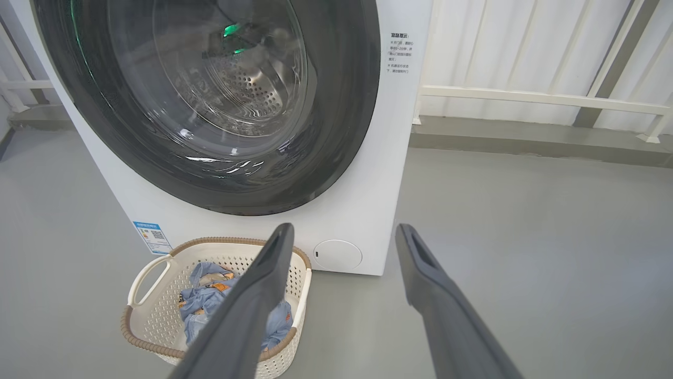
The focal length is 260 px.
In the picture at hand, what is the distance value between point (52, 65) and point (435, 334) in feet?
1.77

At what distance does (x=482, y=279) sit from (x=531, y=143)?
31.85 inches

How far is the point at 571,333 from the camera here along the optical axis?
480mm

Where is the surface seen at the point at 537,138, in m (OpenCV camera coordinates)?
(0.863, -0.203, 1.091)

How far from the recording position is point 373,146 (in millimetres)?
394

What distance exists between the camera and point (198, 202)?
1.507 feet

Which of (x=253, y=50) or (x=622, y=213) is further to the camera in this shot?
(x=622, y=213)

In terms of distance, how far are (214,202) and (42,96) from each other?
1.54 m

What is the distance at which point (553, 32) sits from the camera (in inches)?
38.48

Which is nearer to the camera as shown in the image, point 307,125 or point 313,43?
point 313,43

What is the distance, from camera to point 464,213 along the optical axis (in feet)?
2.56

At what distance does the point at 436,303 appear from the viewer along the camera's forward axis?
0.07 metres

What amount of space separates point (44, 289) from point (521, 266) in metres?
1.11

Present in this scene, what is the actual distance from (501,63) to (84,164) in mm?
1740

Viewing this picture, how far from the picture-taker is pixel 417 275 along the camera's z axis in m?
0.08

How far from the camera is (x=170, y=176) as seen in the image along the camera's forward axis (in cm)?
43.9

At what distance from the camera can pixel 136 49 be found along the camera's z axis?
14.60 inches

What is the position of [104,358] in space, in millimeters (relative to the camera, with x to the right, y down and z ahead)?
(-414, 311, 448)

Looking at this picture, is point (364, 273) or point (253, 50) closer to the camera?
point (253, 50)

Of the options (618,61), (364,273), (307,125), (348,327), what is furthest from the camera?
(618,61)

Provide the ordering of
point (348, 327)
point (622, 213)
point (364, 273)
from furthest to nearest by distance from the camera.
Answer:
1. point (622, 213)
2. point (364, 273)
3. point (348, 327)

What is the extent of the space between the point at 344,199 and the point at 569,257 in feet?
2.04

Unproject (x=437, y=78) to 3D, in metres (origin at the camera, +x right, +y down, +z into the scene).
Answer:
(0.447, -0.466, 1.123)
